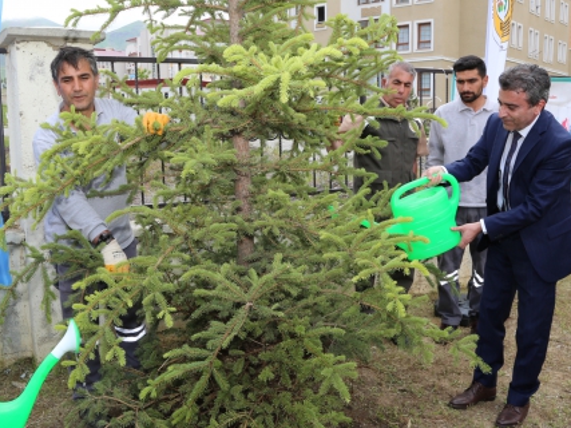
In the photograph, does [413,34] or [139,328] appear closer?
[139,328]

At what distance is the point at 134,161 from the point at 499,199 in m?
2.28

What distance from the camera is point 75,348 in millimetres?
2014

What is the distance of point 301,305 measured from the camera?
7.94 ft

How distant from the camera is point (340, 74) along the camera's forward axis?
2.87m

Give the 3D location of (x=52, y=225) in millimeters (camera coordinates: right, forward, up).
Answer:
(-1271, 3233, -62)

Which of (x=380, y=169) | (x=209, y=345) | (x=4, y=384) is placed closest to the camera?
(x=209, y=345)

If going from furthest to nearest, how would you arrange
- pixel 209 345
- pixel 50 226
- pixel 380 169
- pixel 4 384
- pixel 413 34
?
pixel 413 34 > pixel 380 169 > pixel 4 384 > pixel 50 226 > pixel 209 345

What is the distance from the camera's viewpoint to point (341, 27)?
2.87m

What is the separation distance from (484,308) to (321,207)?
5.69ft

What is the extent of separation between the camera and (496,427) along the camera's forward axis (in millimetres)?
3643

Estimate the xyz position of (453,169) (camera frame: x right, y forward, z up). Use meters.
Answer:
(1.10, 4.07, 0.29)

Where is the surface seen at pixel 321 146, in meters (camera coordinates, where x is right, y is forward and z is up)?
(0.18, 3.04, 0.33)

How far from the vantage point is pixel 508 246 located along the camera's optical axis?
12.3 feet

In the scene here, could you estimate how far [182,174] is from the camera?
2.15 m

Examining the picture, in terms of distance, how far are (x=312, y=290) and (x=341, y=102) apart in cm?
90

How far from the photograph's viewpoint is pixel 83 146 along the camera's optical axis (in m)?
2.22

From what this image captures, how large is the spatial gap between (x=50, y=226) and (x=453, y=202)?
216cm

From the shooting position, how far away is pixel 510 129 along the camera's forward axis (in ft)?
11.9

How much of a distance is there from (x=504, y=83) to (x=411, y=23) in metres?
32.3

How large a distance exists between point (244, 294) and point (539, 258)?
6.86 ft

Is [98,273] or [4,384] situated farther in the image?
[4,384]

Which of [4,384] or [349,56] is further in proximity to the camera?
[4,384]
